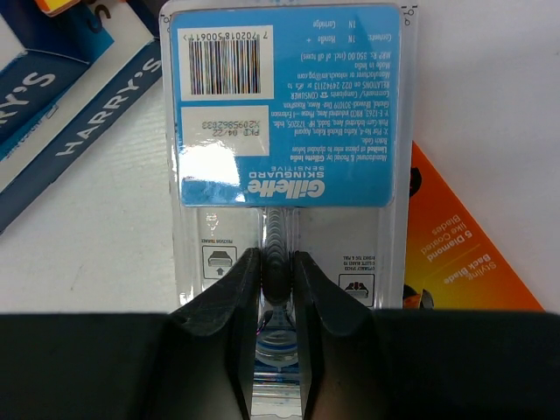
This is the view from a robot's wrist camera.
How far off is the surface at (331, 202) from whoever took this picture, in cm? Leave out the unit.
12.8
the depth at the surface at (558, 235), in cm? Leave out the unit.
17.3
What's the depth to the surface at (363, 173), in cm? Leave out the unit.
12.4
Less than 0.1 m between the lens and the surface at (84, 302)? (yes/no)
No
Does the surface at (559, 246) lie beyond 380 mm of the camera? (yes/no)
No
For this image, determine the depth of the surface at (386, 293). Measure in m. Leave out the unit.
0.149
